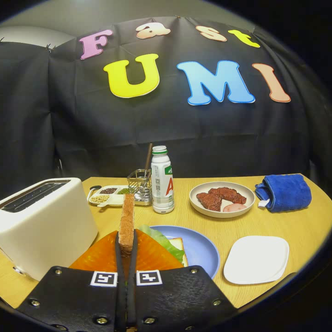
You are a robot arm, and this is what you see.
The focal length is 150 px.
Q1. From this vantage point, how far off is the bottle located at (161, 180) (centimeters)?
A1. 37.7

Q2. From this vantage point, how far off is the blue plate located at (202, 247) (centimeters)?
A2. 23.7

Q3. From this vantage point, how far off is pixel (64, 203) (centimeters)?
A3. 19.3

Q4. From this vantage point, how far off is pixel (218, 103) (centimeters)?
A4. 63.6

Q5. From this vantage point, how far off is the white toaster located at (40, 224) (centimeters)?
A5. 13.4

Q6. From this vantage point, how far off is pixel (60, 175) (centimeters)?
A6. 92.6

